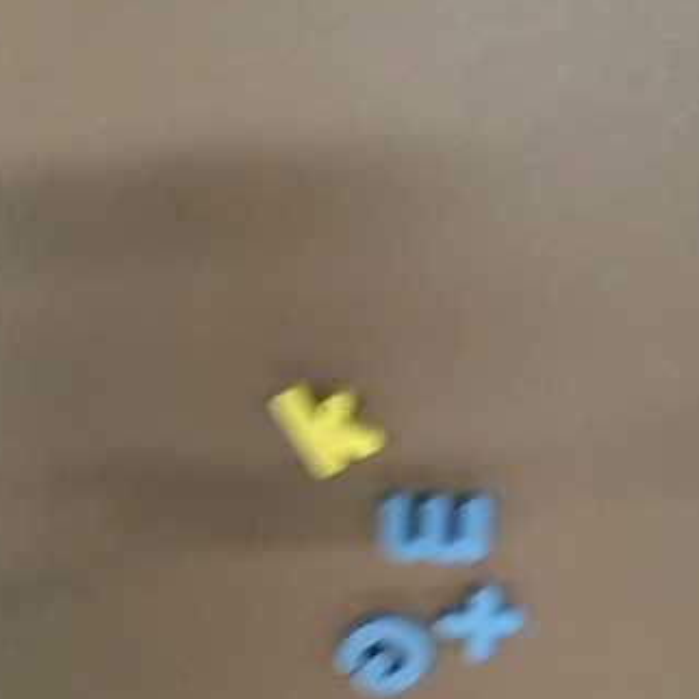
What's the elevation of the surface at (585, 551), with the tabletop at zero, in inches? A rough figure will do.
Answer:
0 inches
